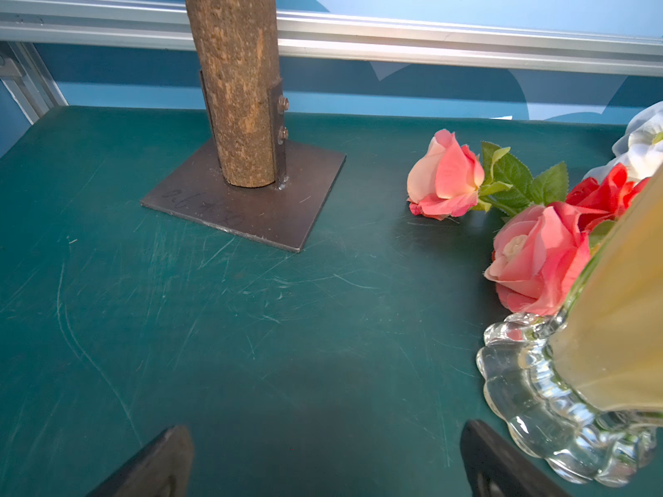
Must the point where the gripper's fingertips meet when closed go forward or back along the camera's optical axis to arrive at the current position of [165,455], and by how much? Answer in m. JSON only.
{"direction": "back", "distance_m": 0.018}

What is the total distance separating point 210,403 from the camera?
0.14 metres

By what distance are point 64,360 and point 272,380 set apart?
11.7 cm

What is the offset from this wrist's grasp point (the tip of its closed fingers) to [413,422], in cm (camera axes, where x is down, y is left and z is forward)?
(3.2, -4.5, 5.3)

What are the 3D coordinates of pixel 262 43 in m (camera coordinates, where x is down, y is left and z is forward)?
(-0.113, 0.041, 0.171)

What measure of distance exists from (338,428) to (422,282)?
11.0 centimetres

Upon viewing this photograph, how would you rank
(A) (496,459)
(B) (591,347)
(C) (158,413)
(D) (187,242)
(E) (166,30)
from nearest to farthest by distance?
(A) (496,459), (B) (591,347), (C) (158,413), (D) (187,242), (E) (166,30)

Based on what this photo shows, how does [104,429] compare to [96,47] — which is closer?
[104,429]

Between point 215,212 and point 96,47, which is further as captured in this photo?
point 96,47

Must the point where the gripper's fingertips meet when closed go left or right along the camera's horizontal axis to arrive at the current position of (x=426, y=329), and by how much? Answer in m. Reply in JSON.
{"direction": "right", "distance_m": 0.063}

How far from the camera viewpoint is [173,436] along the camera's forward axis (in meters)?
0.08

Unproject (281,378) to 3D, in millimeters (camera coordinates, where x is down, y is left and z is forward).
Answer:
(69, 28, 153)

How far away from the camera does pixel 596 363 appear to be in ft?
0.36

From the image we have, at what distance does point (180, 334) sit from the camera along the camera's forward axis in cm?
16.4

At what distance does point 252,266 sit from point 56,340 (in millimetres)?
117

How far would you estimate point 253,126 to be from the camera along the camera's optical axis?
20.0cm

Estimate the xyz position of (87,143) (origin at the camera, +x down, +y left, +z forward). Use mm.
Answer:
(-96, 240, 276)

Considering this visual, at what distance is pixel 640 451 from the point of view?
5.28 inches

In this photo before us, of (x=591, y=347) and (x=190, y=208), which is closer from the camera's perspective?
(x=591, y=347)

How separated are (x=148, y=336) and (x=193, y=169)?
0.15 m

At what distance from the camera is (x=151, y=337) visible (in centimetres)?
16.2

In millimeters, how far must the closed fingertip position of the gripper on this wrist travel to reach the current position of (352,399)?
63

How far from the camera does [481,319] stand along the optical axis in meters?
0.19

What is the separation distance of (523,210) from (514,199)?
12 millimetres

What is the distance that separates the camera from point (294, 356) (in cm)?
16.2

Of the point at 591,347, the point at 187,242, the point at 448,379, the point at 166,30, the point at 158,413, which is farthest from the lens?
the point at 166,30

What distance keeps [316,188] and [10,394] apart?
0.23m
